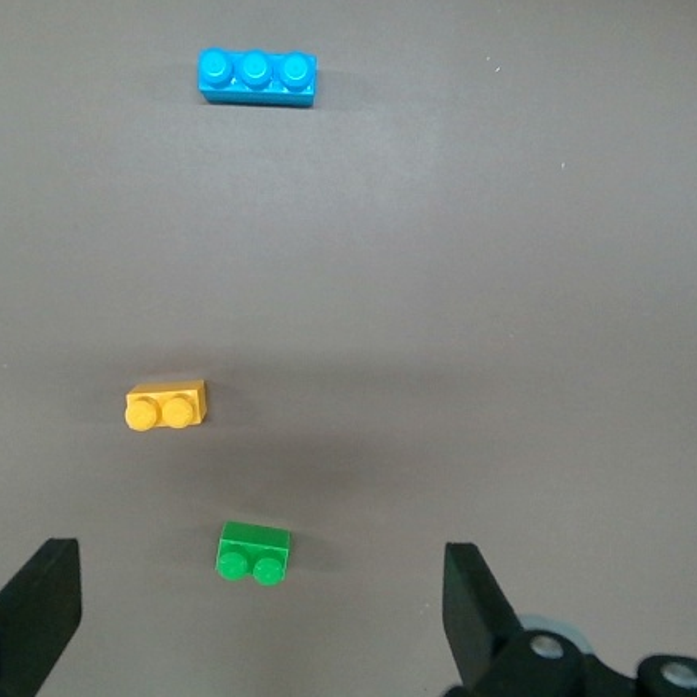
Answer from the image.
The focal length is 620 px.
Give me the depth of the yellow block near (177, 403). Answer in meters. 0.525 m.
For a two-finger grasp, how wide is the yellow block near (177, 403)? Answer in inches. About 1.4 in across.
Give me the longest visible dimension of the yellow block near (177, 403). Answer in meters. Probably 0.066 m.
